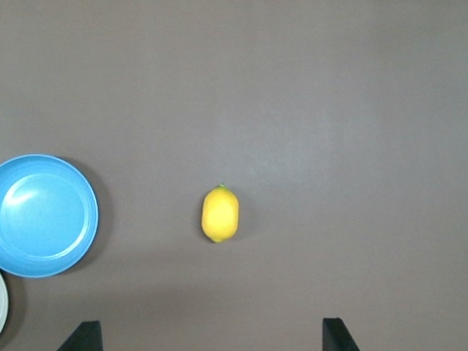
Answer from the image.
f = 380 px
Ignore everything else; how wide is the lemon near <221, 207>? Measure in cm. roughly 5.4 centimetres
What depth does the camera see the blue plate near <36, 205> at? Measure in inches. roughly 24.1 inches
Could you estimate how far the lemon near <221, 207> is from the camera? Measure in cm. roughly 57.6 centimetres
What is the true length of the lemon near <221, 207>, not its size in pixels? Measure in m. roughly 0.089 metres
